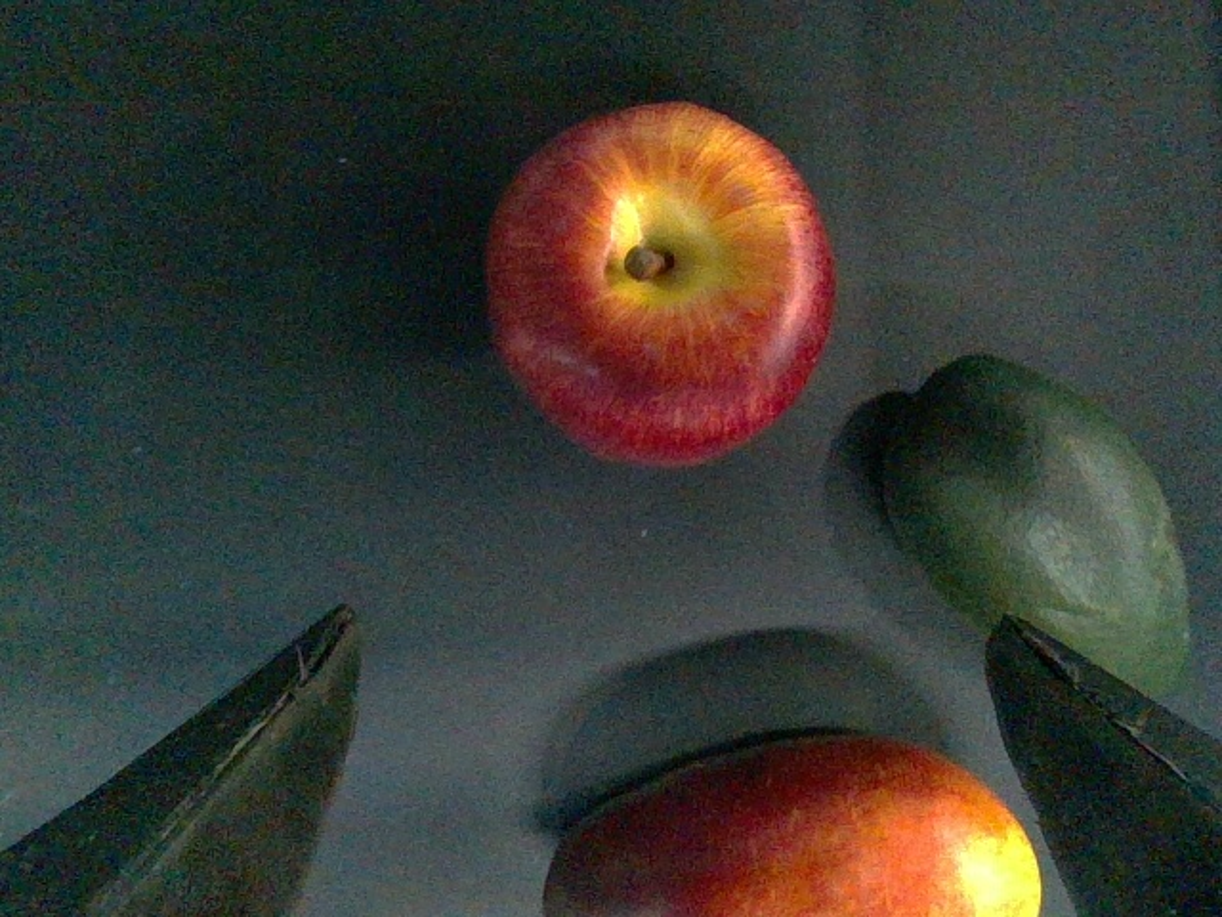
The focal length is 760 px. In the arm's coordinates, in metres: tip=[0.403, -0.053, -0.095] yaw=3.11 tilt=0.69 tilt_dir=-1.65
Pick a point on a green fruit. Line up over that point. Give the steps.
Green fruit: pixel (1041, 509)
Spot straight below the gripper: (619, 615)
Offset right in the image ≈ 0.094 m
Offset up in the image ≈ 0.026 m
Image right, in the arm's axes = (cos(yaw), sin(yaw)) = (cos(3.11), sin(3.11)) = (-1.000, 0.032)
Image up, in the arm's axes = (-sin(yaw), cos(yaw)) = (-0.032, -1.000)
Move = offset right * image right + offset up * image up = 0.094 * (-1.000, 0.032) + 0.026 * (-0.032, -1.000) = (-0.095, -0.023) m
Target = tip + move = (0.403, -0.053) + (-0.095, -0.023) = (0.308, -0.076) m
Length of the move = sqrt((-0.095)^2 + (-0.023)^2) = 0.098 m
Lined up already (within 0.02 m)? 0.098 >= 0.02, so no
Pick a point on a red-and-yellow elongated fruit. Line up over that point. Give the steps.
Red-and-yellow elongated fruit: pixel (802, 831)
Spot straight below the gripper: (619, 615)
Offset right in the image ≈ 0.042 m
Offset up in the image ≈ -0.049 m
Image right, in the arm's axes = (cos(yaw), sin(yaw)) = (cos(3.11), sin(3.11)) = (-1.000, 0.032)
Image up, in the arm's axes = (-sin(yaw), cos(yaw)) = (-0.032, -1.000)
Move = offset right * image right + offset up * image up = 0.042 * (-1.000, 0.032) + (-0.049) * (-0.032, -1.000) = (-0.040, 0.050) m
Target = tip + move = (0.403, -0.053) + (-0.040, 0.050) = (0.363, -0.003) m
Length of the move = sqrt((-0.040)^2 + 0.050^2) = 0.064 m
Lined up already (within 0.02 m)? 0.064 >= 0.02, so no
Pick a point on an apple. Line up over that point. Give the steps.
Apple: pixel (659, 281)
Spot straight below the gripper: (619, 615)
Offset right in the image ≈ 0.003 m
Offset up in the image ≈ 0.068 m
Image right, in the arm's axes = (cos(yaw), sin(yaw)) = (cos(3.11), sin(3.11)) = (-1.000, 0.032)
Image up, in the arm's axes = (-sin(yaw), cos(yaw)) = (-0.032, -1.000)
Move = offset right * image right + offset up * image up = 0.003 * (-1.000, 0.032) + 0.068 * (-0.032, -1.000) = (-0.005, -0.068) m
Target = tip + move = (0.403, -0.053) + (-0.005, -0.068) = (0.398, -0.121) m
Length of the move = sqrt((-0.005)^2 + (-0.068)^2) = 0.068 m
Lined up already (within 0.02 m)? 0.068 >= 0.02, so no
